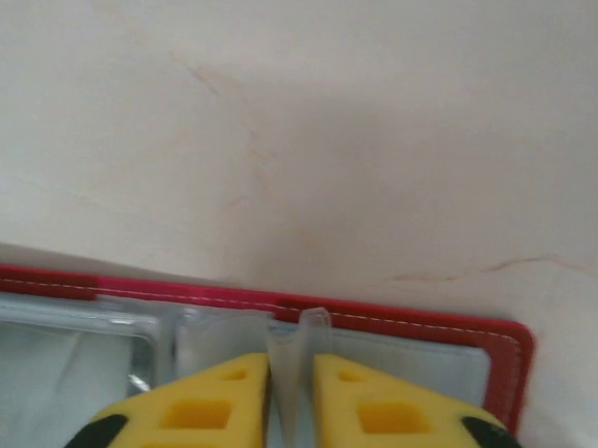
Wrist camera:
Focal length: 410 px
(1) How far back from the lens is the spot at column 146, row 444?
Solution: 57 mm.
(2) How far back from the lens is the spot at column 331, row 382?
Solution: 76 mm.
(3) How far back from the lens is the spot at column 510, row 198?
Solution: 90 mm.
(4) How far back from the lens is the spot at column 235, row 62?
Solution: 87 mm.
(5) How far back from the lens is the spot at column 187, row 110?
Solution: 89 mm.
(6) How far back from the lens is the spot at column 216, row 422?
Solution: 71 mm.
